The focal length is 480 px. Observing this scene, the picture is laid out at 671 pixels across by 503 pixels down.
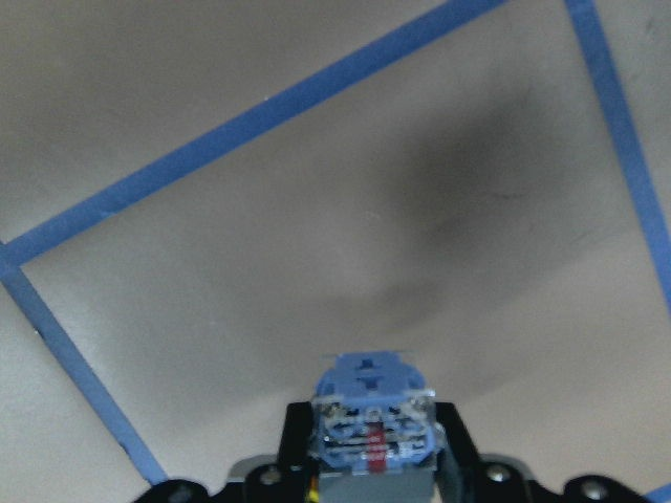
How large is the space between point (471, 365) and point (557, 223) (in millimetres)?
71

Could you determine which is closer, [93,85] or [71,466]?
[93,85]

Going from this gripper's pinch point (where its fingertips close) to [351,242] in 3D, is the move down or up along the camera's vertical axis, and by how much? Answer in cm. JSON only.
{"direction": "up", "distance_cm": 6.2}

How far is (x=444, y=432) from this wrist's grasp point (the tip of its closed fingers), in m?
0.030

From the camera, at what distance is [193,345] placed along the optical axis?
0.206m

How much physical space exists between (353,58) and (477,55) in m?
0.047

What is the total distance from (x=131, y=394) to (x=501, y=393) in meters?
0.163

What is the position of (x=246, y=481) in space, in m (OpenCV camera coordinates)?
(-0.021, 0.053, 0.110)

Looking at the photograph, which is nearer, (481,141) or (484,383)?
(481,141)

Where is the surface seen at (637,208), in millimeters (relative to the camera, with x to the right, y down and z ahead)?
(123, -18, 200)

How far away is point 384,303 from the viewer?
0.675ft

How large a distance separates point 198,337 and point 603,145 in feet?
0.603

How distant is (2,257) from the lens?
0.632 ft

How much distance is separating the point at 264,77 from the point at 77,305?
12.0 cm

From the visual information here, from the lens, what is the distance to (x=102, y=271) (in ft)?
0.644

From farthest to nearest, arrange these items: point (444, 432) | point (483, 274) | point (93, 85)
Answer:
point (483, 274) → point (93, 85) → point (444, 432)

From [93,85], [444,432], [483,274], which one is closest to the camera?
[444,432]

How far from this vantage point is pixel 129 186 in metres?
0.189

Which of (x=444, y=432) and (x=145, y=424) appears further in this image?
(x=145, y=424)

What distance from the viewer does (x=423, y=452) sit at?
5.27 inches

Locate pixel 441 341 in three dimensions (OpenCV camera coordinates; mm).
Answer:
(44, 39, 210)

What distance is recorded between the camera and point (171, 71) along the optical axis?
180 mm

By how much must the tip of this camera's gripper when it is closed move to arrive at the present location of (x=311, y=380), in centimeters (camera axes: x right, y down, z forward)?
(-2.4, -0.1, 5.2)

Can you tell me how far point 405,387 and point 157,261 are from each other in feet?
0.371

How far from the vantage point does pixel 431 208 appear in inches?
7.75

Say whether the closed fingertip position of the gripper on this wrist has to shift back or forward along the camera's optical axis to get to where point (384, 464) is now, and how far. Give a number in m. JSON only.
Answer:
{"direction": "back", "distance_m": 0.027}

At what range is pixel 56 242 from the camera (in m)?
0.192
